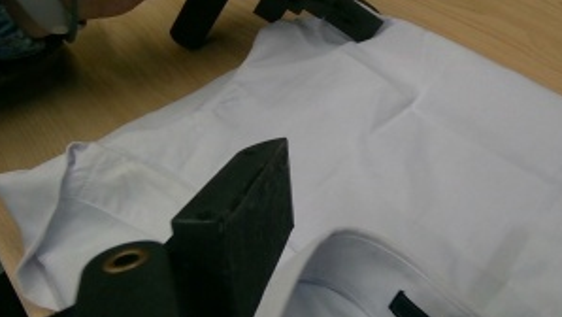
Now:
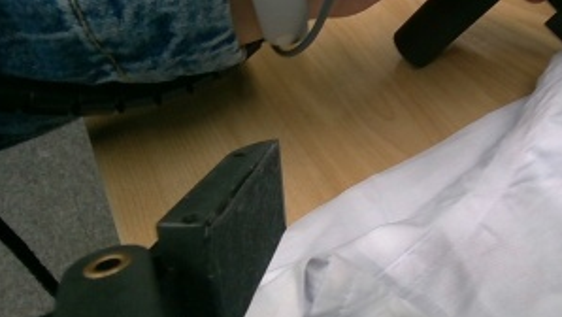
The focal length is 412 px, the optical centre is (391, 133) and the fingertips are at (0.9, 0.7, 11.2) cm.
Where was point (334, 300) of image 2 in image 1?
[90, 161]
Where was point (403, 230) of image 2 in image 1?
[147, 131]
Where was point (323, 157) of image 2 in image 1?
[117, 109]
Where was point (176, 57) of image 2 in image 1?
out of view
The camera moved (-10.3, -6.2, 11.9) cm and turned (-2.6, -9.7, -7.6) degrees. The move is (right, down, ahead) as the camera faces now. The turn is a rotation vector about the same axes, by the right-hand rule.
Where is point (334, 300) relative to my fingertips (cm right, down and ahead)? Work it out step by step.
Match in image 1: (90, 161)
Lens distortion: small
With the camera's turn undone = (90, 161) rotated by (2.6, 9.7, 7.6) degrees = (186, 109)
Parallax in y = 109 − 300 = -191 px
Pixels from centre = 109 − 133 = -24 px
Depth = (focal length × move down − pixels from centre × move ahead) / parallax = (412 × (-6.2) − (-24) × 11.9) / (-191) = (-2554.4 − (-285.6)) / (-191) = -2268.8 / (-191) = 11.9 cm
Right of the camera = (x − centre x) × depth / focal length = (334 − 391) × 11.9 / 412 = -1.6 cm
Down from the camera = (y − centre y) × depth / focal length = (300 − 133) × 11.9 / 412 = 4.8 cm
Offset = (right, down, depth) − fingertips = (-1.6, 4.8, 11.9) − (0.9, 0.7, 11.2) = (-2.5, 4.1, 0.7) cm
Is that point where the fingertips would close? no
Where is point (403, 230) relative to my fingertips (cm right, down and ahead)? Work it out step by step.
Match in image 1: (147, 131)
Lens distortion: small
With the camera's turn undone = (147, 131) rotated by (2.6, 9.7, 7.6) degrees = (236, 88)
Parallax in x = 236 − 403 = -167 px
Pixels from centre = 236 − 391 = -155 px
Depth = (focal length × move right − pixels from centre × move ahead) / parallax = (412 × (-10.3) − (-155) × 11.9) / (-167) = (-4243.6 − (-1844.5)) / (-167) = -2399.1 / (-167) = 14.4 cm
Right of the camera = (x − centre x) × depth / focal length = (403 − 391) × 14.4 / 412 = 0.4 cm
Down from the camera = (y − centre y) × depth / focal length = (230 − 133) × 14.4 / 412 = 3.4 cm
Offset = (right, down, depth) − fingertips = (0.4, 3.4, 14.4) − (0.9, 0.7, 11.2) = (-0.5, 2.7, 3.2) cm
Is that point where the fingertips would close? no
